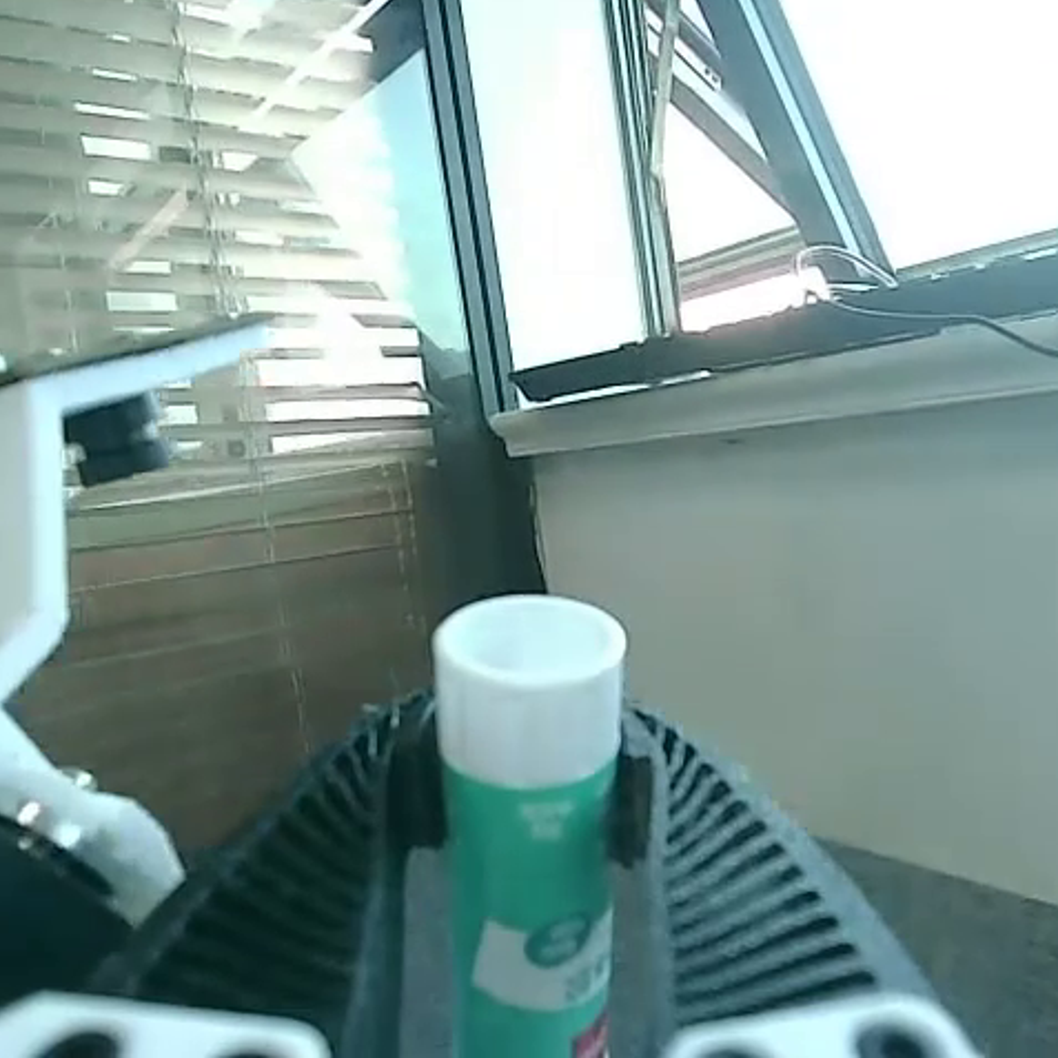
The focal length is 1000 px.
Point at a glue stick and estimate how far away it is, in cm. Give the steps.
Position in the image: (526, 883)
Edge pixels: (446, 826), (608, 826)
Apparent size = 608 - 446 = 162 px
True size ≈ 1.9 cm
Depth = focal length · true size / apparent size = 1000 · 1.9 / 162 = 11.7 cm
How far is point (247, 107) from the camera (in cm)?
60.0
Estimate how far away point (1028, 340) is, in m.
0.360
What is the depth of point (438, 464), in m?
0.667
